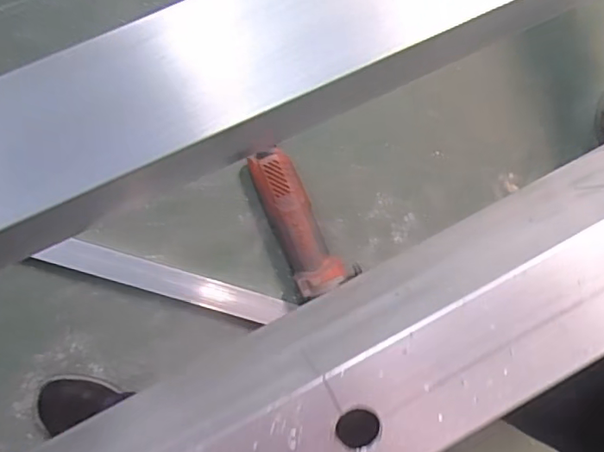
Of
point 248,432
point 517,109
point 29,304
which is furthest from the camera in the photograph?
point 517,109

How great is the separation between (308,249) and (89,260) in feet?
1.045

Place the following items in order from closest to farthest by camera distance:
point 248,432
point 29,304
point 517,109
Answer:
point 248,432 → point 29,304 → point 517,109

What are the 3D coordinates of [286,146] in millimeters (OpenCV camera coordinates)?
(-23, -121, 876)

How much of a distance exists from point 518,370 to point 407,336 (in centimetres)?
5.0

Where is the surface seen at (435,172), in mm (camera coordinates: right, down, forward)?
(211, -84, 918)

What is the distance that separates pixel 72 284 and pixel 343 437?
71.3 cm

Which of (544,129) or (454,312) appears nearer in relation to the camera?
(454,312)

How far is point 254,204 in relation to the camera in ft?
2.895

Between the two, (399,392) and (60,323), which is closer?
(399,392)

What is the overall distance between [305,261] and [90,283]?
320 mm

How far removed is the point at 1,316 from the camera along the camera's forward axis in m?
0.832

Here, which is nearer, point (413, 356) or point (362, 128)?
point (413, 356)

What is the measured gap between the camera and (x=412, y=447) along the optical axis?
22.6cm

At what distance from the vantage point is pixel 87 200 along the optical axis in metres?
0.836

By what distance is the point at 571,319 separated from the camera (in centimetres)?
23.9

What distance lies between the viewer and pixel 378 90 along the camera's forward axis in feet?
2.902

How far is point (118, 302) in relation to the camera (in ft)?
2.845

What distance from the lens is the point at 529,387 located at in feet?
0.775

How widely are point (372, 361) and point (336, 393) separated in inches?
0.72

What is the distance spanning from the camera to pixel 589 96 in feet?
3.240

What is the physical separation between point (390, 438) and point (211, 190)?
2.249 ft

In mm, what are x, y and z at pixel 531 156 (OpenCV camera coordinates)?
(382, -116, 967)
